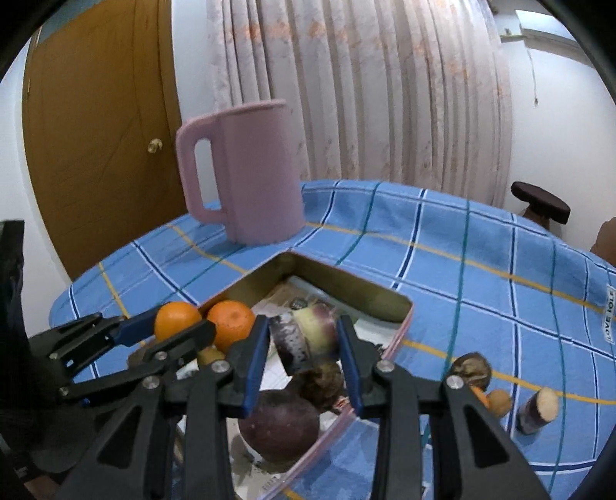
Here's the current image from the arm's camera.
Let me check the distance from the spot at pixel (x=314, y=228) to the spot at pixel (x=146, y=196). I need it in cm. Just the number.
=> 83.2
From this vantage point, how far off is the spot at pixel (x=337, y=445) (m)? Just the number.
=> 0.124
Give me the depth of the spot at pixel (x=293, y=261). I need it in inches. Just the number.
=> 10.0
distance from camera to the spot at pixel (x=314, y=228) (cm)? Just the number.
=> 38.3
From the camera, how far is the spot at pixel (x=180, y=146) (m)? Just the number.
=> 0.252
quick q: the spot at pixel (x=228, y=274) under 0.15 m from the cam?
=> no
